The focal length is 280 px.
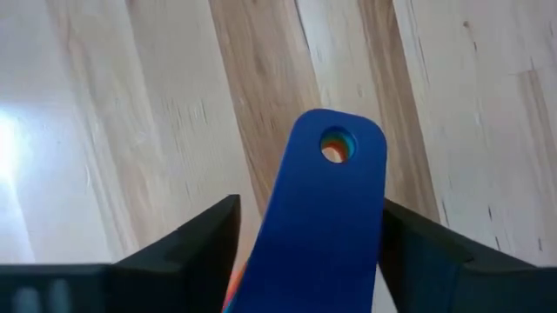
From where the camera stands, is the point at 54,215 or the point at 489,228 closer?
the point at 489,228

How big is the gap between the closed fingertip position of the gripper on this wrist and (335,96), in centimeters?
6.2

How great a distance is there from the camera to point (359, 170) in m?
0.08

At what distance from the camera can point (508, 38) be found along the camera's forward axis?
5.19 inches

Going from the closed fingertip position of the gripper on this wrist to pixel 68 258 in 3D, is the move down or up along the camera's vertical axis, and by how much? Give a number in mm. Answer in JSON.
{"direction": "down", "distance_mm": 38}

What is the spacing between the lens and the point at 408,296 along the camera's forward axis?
0.256ft

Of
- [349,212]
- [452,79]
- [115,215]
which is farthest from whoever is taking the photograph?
[115,215]

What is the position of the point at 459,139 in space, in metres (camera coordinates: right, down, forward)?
(0.087, -0.010, 0.136)

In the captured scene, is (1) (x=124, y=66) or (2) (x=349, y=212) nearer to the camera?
(2) (x=349, y=212)

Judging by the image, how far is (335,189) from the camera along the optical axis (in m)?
0.08

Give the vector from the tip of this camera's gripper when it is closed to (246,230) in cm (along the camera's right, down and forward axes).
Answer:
(-2.8, 1.9, 4.0)

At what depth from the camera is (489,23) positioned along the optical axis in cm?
13.2

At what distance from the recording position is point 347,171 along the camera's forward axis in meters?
0.08

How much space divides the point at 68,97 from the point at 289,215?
150 mm

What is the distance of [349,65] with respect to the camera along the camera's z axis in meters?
0.14

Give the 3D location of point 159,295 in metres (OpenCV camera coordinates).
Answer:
(-0.021, 0.024, 0.048)

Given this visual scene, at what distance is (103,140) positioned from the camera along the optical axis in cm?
15.4

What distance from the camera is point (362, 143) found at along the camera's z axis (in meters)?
0.08

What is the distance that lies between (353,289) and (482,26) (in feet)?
0.45

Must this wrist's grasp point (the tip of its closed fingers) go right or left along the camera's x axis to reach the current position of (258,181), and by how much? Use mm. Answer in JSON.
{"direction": "left", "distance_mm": 22}

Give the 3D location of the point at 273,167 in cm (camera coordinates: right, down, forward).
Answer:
(-0.3, 0.4, 14.6)

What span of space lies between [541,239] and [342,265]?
0.12 m

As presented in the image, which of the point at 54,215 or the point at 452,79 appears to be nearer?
the point at 452,79

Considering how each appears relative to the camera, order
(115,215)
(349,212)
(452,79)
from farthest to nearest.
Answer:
1. (115,215)
2. (452,79)
3. (349,212)

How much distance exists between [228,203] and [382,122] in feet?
0.29

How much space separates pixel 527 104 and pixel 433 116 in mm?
43

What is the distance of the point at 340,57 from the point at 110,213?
149 millimetres
